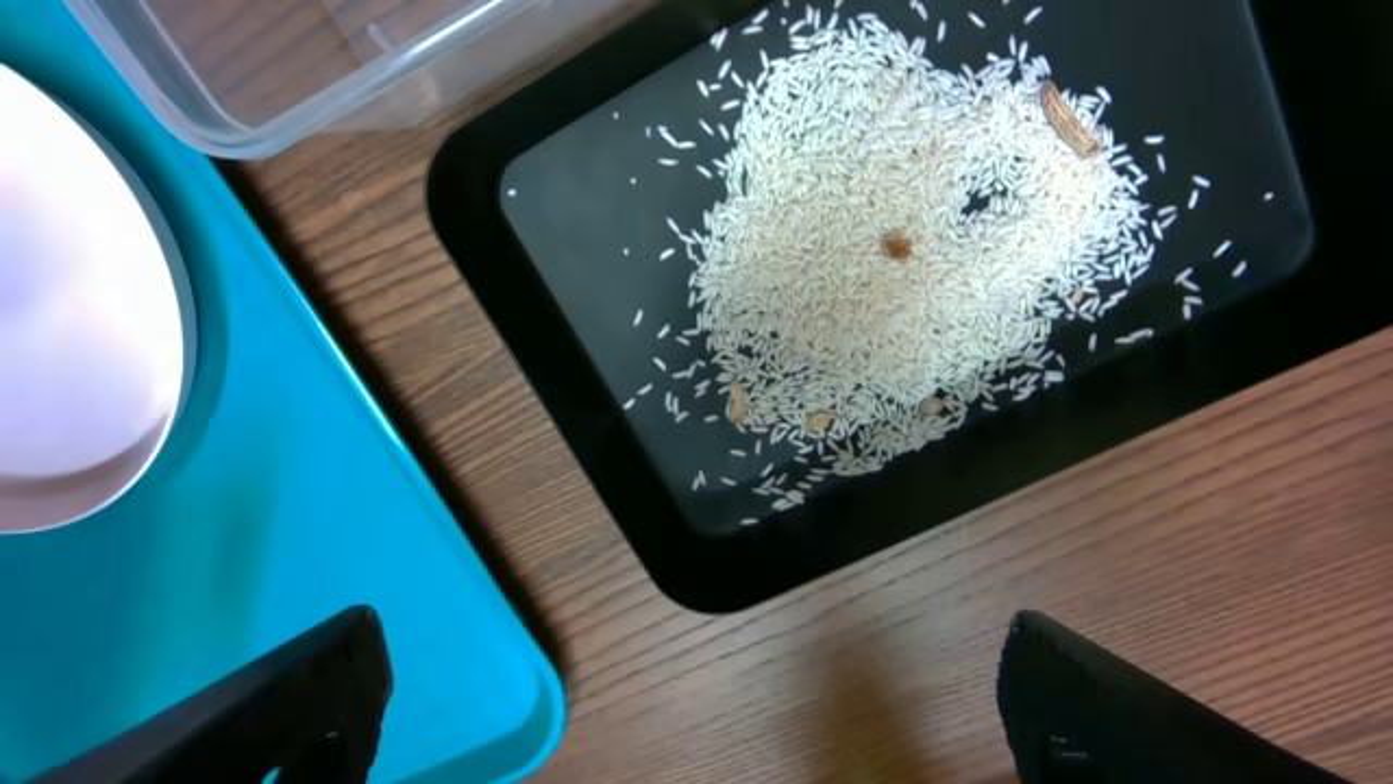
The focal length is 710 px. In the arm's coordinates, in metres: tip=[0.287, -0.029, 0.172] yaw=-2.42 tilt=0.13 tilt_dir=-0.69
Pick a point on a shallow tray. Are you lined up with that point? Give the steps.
Shallow tray: at (545, 210)
Going straight down, the gripper lands at: (703, 338)
Gap right in the picture ≈ -0.058 m
Gap up in the picture ≈ 0.047 m
Picture right, in the arm's axes = (cos(yaw), sin(yaw)) = (cos(-2.42), sin(-2.42)) = (-0.751, -0.661)
Picture up, in the arm's axes = (-sin(yaw), cos(yaw)) = (0.661, -0.751)
Move = gap right × picture right + gap up × picture up = -0.058 × (-0.751, -0.661) + 0.047 × (0.661, -0.751) = (0.075, 0.003) m
Goal = tip + move = (0.287, -0.029) + (0.075, 0.003) = (0.362, -0.026) m
Distance to move = √(0.075² + 0.003²) = 0.075 m
Lined up (within 0.02 m)? 0.075 ≥ 0.02, so no
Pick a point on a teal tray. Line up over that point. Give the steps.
Teal tray: at (284, 523)
Going straight down, the gripper lands at: (703, 338)
Gap right in the picture ≈ -0.178 m
Gap up in the picture ≈ -0.082 m
Picture right, in the arm's axes = (cos(yaw), sin(yaw)) = (cos(-2.42), sin(-2.42)) = (-0.751, -0.661)
Picture up, in the arm's axes = (-sin(yaw), cos(yaw)) = (0.661, -0.751)
Move = gap right × picture right + gap up × picture up = -0.178 × (-0.751, -0.661) + (-0.082) × (0.661, -0.751) = (0.079, 0.179) m
Goal = tip + move = (0.287, -0.029) + (0.079, 0.179) = (0.366, 0.150) m
Distance to move = √(0.079² + 0.179²) = 0.196 m
Lined up already (within 0.02 m)? 0.196 ≥ 0.02, so no
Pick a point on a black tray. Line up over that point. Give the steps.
Black tray: at (723, 567)
Going straight down, the gripper lands at: (703, 338)
Gap right in the picture ≈ 0.009 m
Gap up in the picture ≈ -0.092 m
Picture right, in the arm's axes = (cos(yaw), sin(yaw)) = (cos(-2.42), sin(-2.42)) = (-0.751, -0.661)
Picture up, in the arm's axes = (-sin(yaw), cos(yaw)) = (0.661, -0.751)
Move = gap right × picture right + gap up × picture up = 0.009 × (-0.751, -0.661) + (-0.092) × (0.661, -0.751) = (-0.068, 0.063) m
Goal = tip + move = (0.287, -0.029) + (-0.068, 0.063) = (0.219, 0.034) m
Distance to move = √((-0.068)² + 0.063²) = 0.093 m
Lined up already (within 0.02 m)? 0.093 ≥ 0.02, so no
